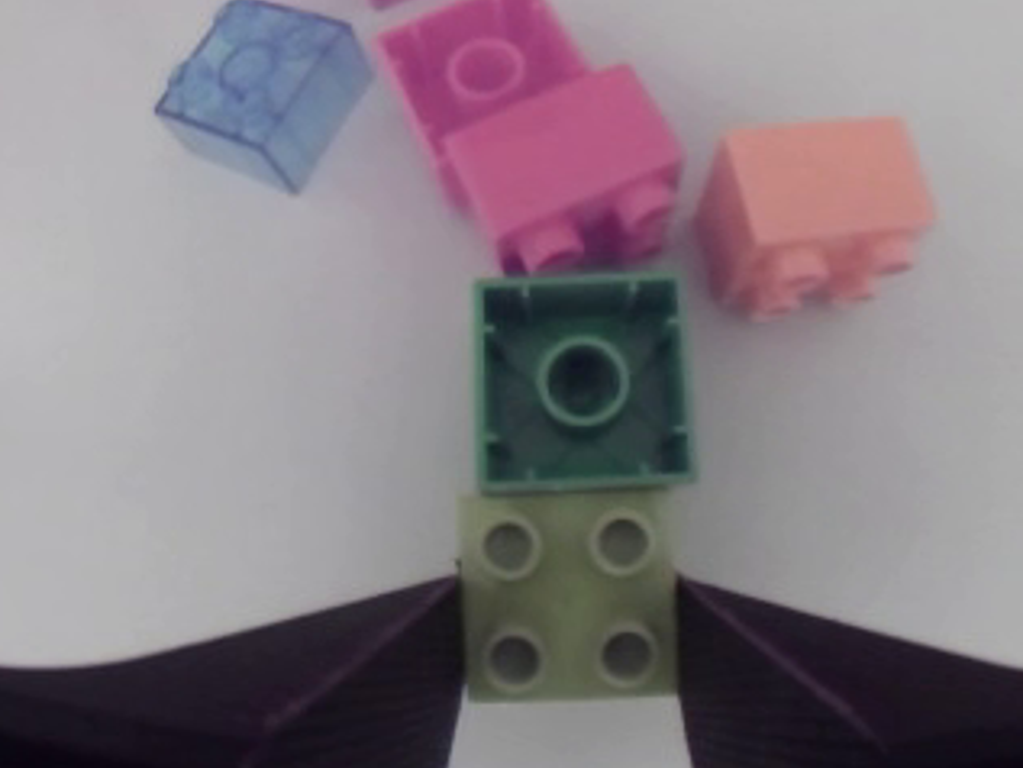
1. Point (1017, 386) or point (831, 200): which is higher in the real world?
point (831, 200)
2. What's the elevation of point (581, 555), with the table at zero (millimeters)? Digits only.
23
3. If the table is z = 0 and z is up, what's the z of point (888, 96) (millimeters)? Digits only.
0
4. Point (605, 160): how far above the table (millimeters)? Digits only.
30
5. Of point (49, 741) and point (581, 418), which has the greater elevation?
point (49, 741)
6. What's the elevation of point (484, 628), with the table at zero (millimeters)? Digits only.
22
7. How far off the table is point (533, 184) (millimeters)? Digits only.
30
